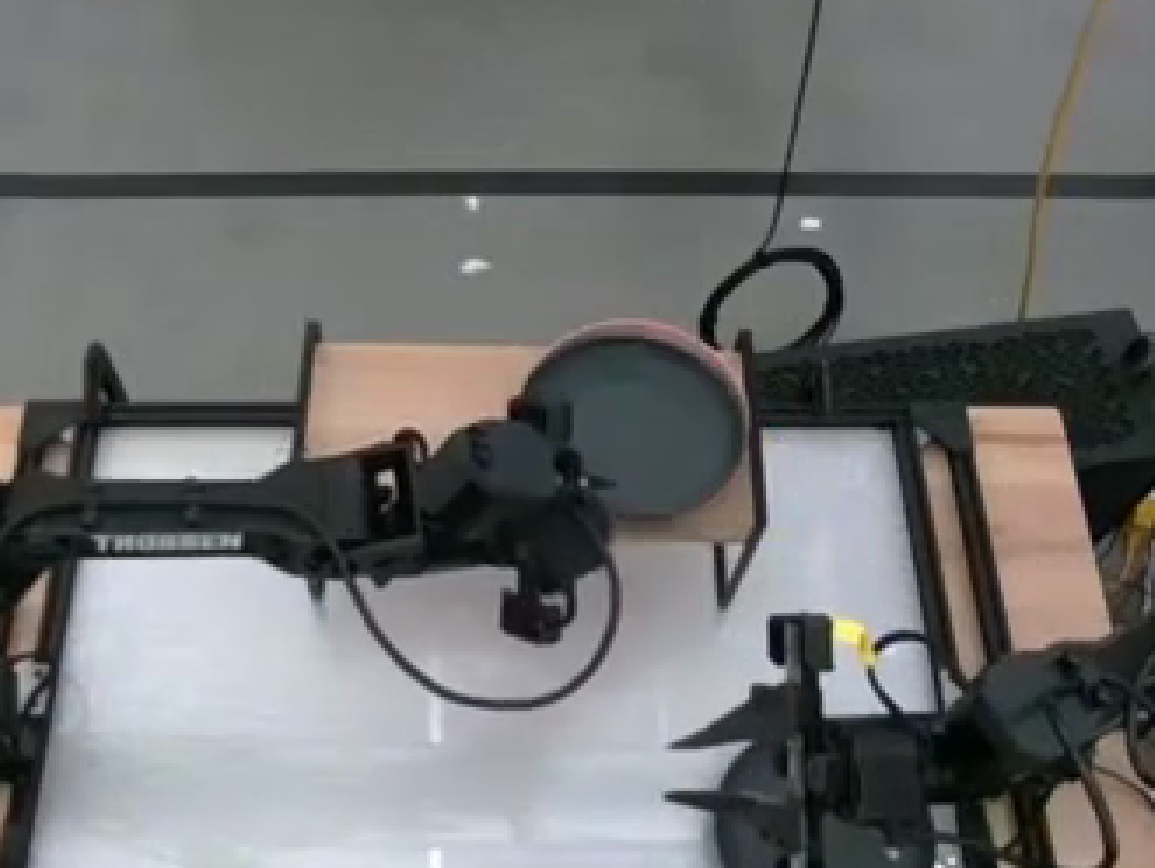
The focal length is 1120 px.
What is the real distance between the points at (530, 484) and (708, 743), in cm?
19.1
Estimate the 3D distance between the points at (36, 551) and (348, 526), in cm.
18.6
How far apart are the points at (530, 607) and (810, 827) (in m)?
0.262
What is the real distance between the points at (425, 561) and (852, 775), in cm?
29.9
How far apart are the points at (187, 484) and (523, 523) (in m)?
0.228
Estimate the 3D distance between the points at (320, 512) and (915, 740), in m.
0.371
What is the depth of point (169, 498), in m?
0.690
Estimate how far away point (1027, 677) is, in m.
0.591
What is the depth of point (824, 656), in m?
0.633
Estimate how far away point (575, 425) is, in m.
0.795
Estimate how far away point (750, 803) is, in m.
0.642
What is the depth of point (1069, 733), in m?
0.578
